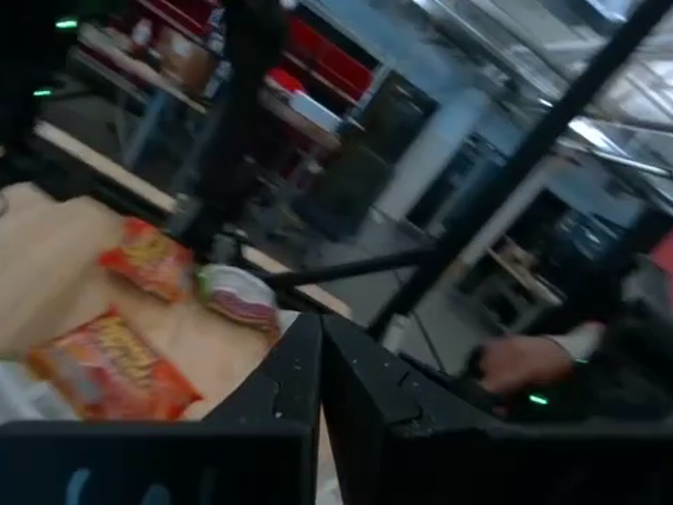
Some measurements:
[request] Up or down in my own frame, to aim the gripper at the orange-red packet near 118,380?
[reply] down
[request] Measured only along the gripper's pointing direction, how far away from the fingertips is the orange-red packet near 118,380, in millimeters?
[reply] 253
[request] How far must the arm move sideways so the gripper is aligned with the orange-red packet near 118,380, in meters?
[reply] 0.161 to the left
